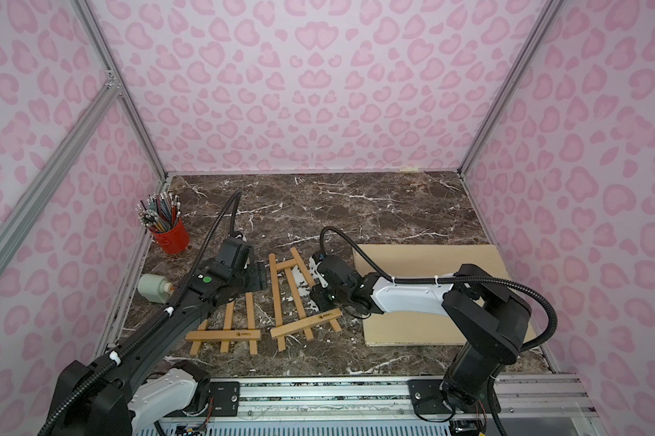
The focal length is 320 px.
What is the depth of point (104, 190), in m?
0.93
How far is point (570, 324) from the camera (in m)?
0.80
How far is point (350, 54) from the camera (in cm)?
93.6
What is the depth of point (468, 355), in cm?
55.5
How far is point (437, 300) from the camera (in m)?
0.51
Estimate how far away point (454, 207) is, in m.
1.13
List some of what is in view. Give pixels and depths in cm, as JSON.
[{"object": "white glue bottle", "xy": [150, 286], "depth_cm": 83.8}, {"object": "red metal bucket", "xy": [174, 241], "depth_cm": 96.1}, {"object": "coloured pencils bundle", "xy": [160, 212], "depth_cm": 97.3}, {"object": "aluminium base rail", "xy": [316, 401], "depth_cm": 76.2}]
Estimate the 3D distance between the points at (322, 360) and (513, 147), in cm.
87.2
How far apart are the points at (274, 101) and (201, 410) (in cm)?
87.0
